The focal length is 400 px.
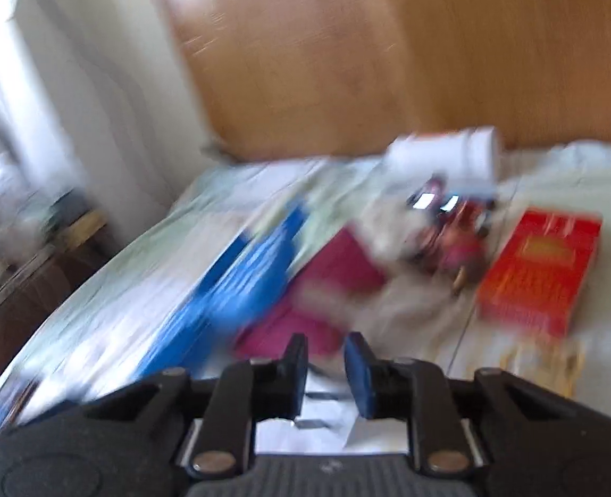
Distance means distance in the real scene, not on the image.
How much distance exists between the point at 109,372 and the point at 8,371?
0.781ft

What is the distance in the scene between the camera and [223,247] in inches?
16.96

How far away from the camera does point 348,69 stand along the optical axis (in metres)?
0.404

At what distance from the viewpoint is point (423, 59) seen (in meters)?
0.350

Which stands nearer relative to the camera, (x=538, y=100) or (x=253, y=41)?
(x=538, y=100)

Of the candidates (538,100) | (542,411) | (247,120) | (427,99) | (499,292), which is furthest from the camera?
(247,120)

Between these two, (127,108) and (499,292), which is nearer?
(499,292)

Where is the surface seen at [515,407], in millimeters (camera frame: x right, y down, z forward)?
(42, 32, 67)

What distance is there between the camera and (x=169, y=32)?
510mm

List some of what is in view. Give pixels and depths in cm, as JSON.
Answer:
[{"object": "white charger block", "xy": [321, 417], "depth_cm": 19.9}]

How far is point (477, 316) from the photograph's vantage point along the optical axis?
0.210 meters

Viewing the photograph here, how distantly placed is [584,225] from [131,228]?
0.739 meters

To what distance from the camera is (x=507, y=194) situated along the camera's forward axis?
0.958 feet

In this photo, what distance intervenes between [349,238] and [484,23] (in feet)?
0.799

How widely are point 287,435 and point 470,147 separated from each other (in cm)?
27.1

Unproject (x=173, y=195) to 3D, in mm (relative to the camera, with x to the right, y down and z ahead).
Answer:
(-267, -106, 764)

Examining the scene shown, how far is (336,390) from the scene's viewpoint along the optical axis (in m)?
0.204

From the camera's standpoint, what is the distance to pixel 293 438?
194mm
